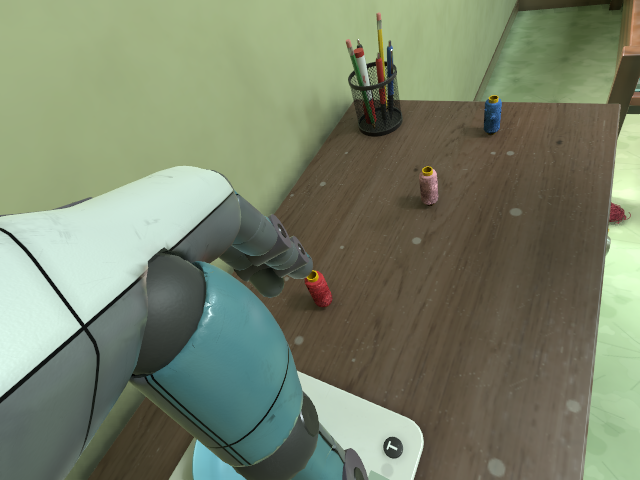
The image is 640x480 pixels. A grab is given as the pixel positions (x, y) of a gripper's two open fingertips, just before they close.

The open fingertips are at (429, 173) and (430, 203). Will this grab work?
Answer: Yes

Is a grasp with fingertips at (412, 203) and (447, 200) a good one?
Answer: No

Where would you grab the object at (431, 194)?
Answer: [[412, 190], [445, 186]]

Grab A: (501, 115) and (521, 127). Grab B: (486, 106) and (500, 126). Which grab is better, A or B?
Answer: B

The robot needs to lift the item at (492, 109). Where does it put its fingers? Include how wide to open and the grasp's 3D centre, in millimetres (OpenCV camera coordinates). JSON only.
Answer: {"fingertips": [[477, 117], [508, 115]], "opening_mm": 44, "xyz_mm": [266, -190, 597]}

